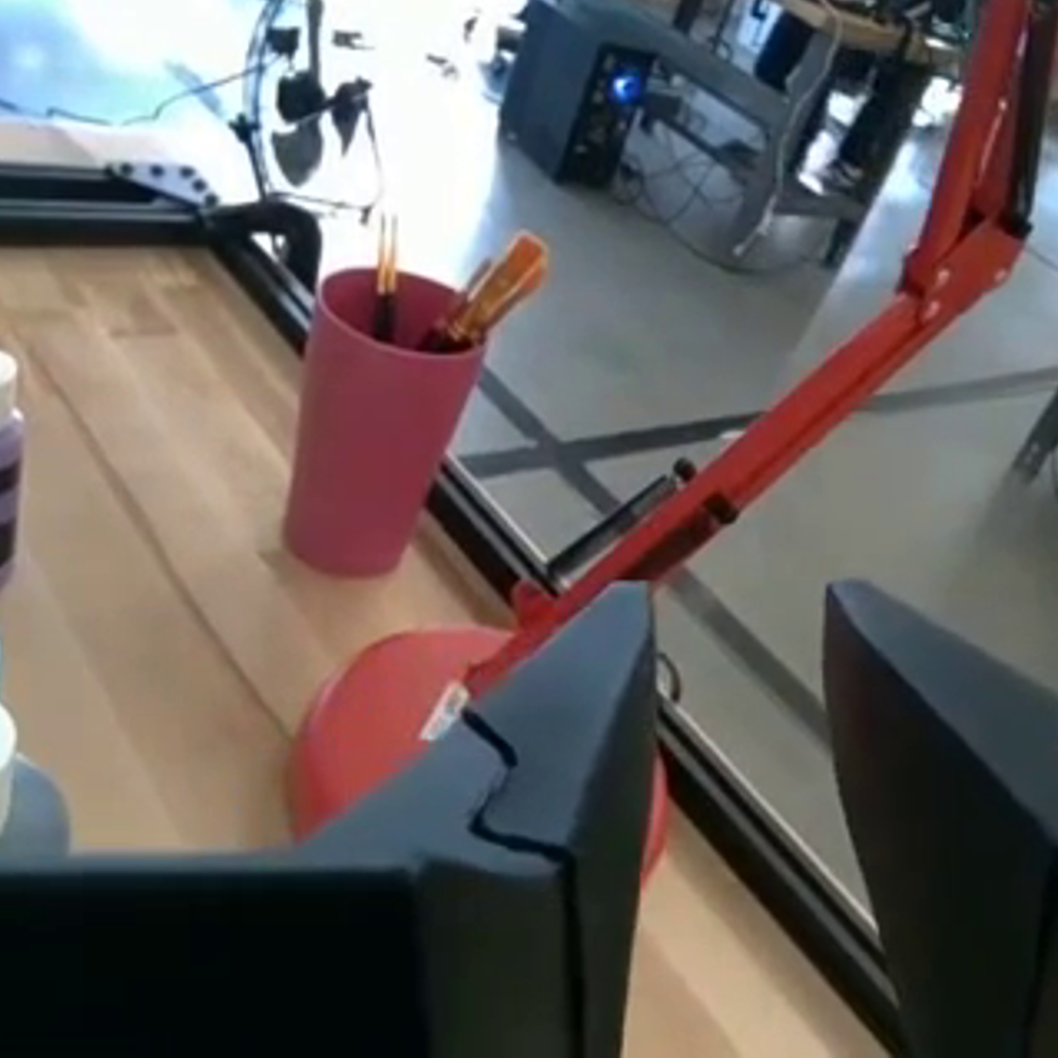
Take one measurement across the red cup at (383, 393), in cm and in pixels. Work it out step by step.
Physical size ~ 14.2 cm
Opposite edges: (338, 575), (413, 276)
Size in the image = sqrt((413 - 338)**2 + (575 - 276)**2) = 308 px
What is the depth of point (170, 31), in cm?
347.7
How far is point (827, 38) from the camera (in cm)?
325.8
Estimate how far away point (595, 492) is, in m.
2.217
